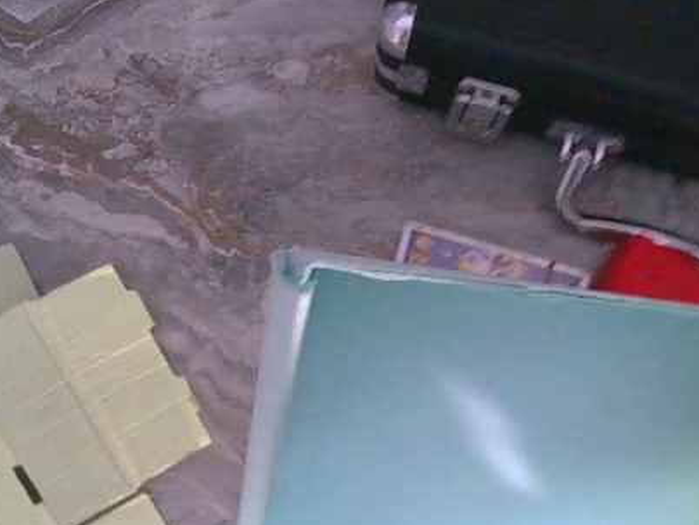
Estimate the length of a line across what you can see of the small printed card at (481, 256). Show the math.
Actual span ~ 8.8 cm
Opposite edges: (401, 241), (588, 278)
Span in the image = sqrt((588 - 401)**2 + (278 - 241)**2) = 191 px
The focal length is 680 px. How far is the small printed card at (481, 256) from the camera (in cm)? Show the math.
Distance = focal length * actual span / span in the image = 680 * 8.8 / 191 = 31.3 cm
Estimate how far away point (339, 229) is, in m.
0.331
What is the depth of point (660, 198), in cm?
33.5
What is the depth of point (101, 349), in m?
0.312
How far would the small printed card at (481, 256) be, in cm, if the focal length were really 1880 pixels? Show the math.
Distance = focal length * actual span / span in the image = 1880 * 8.8 / 191 = 86.6 cm
